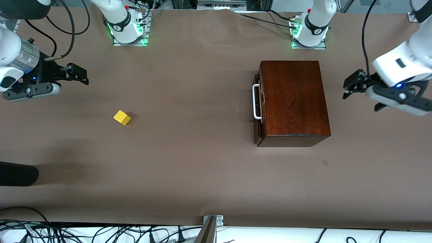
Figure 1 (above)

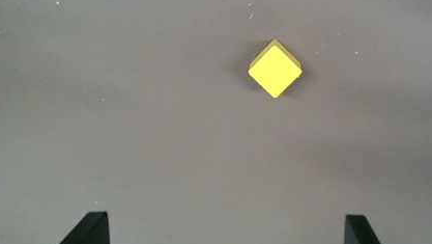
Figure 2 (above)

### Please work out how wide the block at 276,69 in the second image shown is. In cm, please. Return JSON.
{"value_cm": 5.5}

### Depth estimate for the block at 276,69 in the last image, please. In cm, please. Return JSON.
{"value_cm": 50.2}

